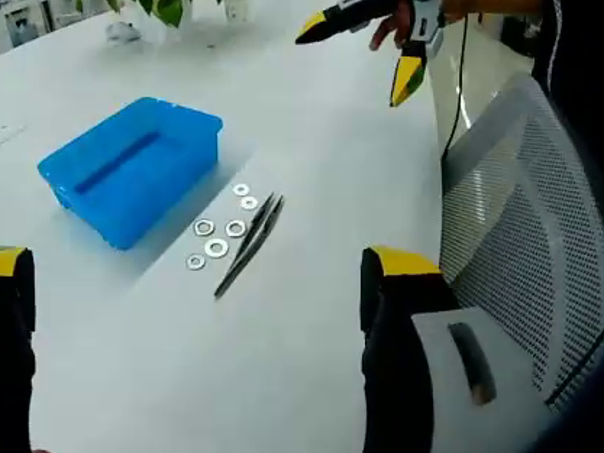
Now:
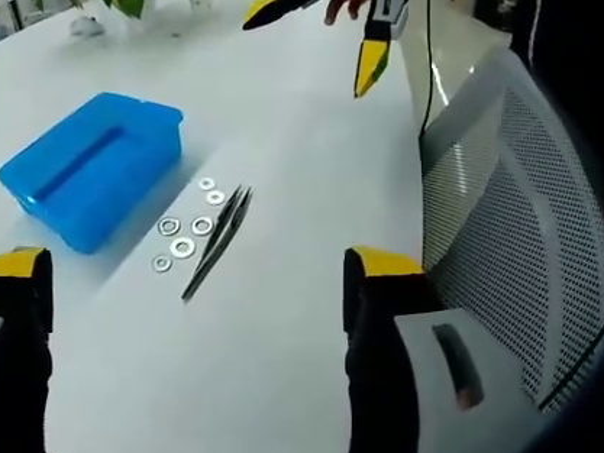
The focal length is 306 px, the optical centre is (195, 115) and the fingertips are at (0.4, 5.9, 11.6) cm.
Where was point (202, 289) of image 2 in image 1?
[233, 287]
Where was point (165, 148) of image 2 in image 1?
[203, 153]
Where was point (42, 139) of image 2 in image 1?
[83, 137]
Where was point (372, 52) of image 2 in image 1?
[408, 67]
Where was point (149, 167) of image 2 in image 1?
[187, 170]
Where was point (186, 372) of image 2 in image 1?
[212, 366]
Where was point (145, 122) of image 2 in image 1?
[185, 127]
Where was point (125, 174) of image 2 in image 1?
[163, 176]
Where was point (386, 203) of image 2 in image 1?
[409, 216]
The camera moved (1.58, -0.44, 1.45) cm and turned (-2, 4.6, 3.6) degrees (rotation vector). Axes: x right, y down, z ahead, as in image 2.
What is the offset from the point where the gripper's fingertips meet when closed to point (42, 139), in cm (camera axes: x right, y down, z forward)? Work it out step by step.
Match in image 1: (83, 137)
Lens distortion: too large to triangulate
Depth ~ 29.3 cm
Right of the camera ~ -16.1 cm
Down from the camera ~ 2.6 cm
From the fingertips = (right, down, depth) - fingertips = (-16.1, 2.6, 29.3) - (0.4, 5.9, 11.6) = (-16.5, -3.3, 17.7) cm
Between the fingers? no
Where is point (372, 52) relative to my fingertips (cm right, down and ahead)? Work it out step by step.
Match in image 1: (408, 67)
Lens distortion: too large to triangulate
Depth ~ 23.0 cm
Right of the camera ~ 15.4 cm
Down from the camera ~ -5.4 cm
From the fingertips = (right, down, depth) - fingertips = (15.4, -5.4, 23.0) - (0.4, 5.9, 11.6) = (15.0, -11.3, 11.4) cm
Between the fingers? no
